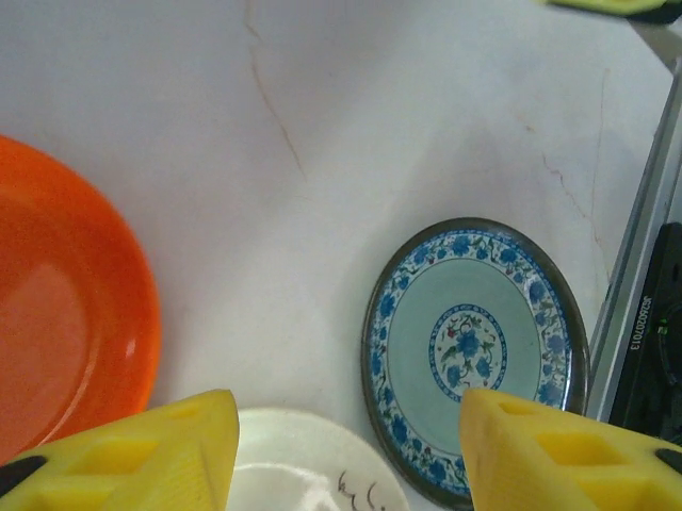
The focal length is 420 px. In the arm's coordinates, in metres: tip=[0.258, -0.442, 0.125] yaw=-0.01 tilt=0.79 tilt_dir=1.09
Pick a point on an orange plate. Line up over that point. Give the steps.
Orange plate: at (64, 309)
Spot straight below the gripper: (252, 384)
Gap right in the picture ≈ -0.073 m
Gap up in the picture ≈ 0.030 m
Picture right, in the arm's axes = (cos(yaw), sin(yaw)) = (cos(-0.01), sin(-0.01)) = (1.000, -0.010)
Picture up, in the arm's axes = (-sin(yaw), cos(yaw)) = (0.010, 1.000)
Move = gap right * picture right + gap up * picture up = -0.073 * (1.000, -0.010) + 0.030 * (0.010, 1.000) = (-0.073, 0.031) m
Goal = tip + move = (0.258, -0.442) + (-0.073, 0.031) = (0.185, -0.411) m
Length of the move = sqrt((-0.073)^2 + 0.031^2) = 0.079 m
Already lined up (within 0.02 m)? 0.079 >= 0.02, so no
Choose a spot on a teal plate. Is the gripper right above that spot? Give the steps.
Teal plate: at (474, 351)
Spot straight below the gripper: (252, 384)
Gap right in the picture ≈ 0.122 m
Gap up in the picture ≈ 0.013 m
Picture right, in the arm's axes = (cos(yaw), sin(yaw)) = (cos(-0.01), sin(-0.01)) = (1.000, -0.010)
Picture up, in the arm's axes = (-sin(yaw), cos(yaw)) = (0.010, 1.000)
Move = gap right * picture right + gap up * picture up = 0.122 * (1.000, -0.010) + 0.013 * (0.010, 1.000) = (0.122, 0.012) m
Goal = tip + move = (0.258, -0.442) + (0.122, 0.012) = (0.380, -0.430) m
Length of the move = sqrt(0.122^2 + 0.012^2) = 0.123 m
Lined up (within 0.02 m)? 0.123 >= 0.02, so no
